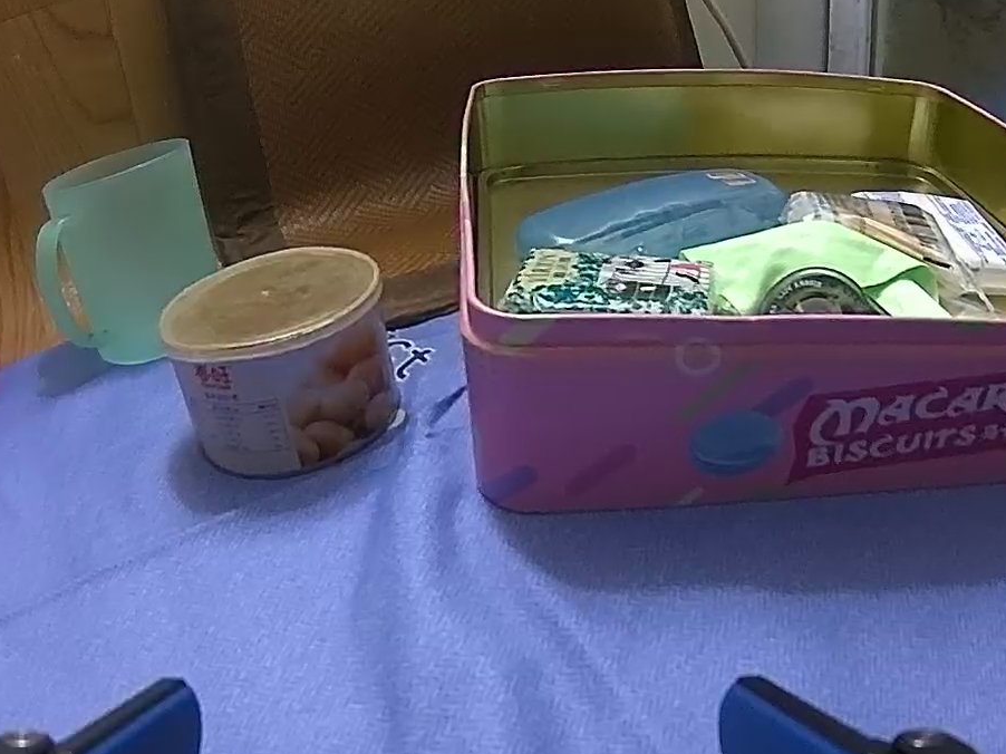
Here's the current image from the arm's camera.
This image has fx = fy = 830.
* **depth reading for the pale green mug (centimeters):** 37
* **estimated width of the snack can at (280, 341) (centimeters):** 8
